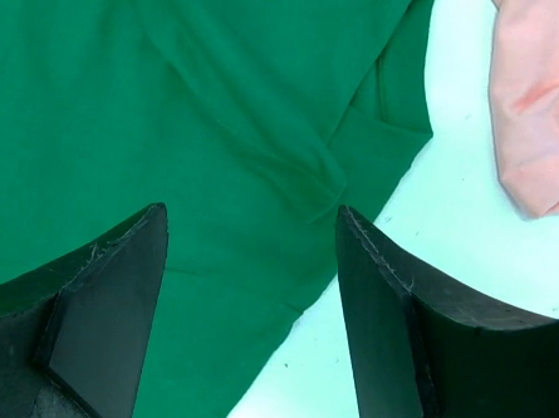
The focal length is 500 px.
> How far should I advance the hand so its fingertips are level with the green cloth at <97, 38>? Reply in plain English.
Only counting the approach direction, the green cloth at <97, 38> is forward of the fingertip plane by 12.2 cm.
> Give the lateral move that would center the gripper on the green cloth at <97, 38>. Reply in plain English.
Measured sideways from the fingers, the position of the green cloth at <97, 38> is 8.1 cm to the left.
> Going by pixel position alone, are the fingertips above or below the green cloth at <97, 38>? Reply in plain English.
The fingertips appear below the green cloth at <97, 38> in the photo.
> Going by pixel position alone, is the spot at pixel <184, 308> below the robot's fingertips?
Yes.
